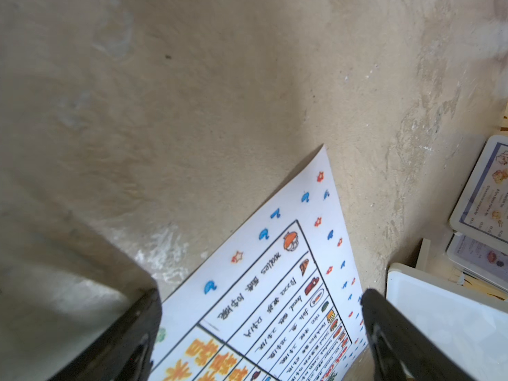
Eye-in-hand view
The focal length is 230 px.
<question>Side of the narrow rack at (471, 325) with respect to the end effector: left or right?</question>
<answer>Right.</answer>
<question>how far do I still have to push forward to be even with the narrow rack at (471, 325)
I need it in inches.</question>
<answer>Approximately 3.1 in.</answer>
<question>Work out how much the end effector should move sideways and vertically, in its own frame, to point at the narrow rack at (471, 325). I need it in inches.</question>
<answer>Right 8.1 in, down 5.7 in.</answer>
